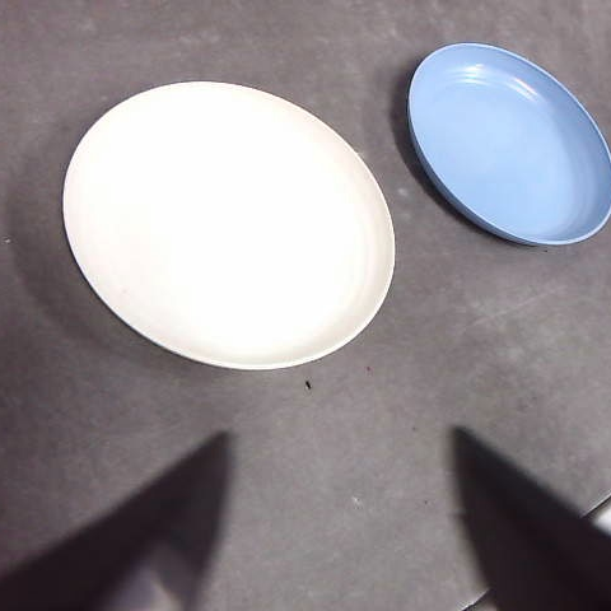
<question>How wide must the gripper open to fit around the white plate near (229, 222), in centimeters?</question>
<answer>20.1 centimeters</answer>
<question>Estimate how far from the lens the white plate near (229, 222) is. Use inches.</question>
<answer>14.7 inches</answer>
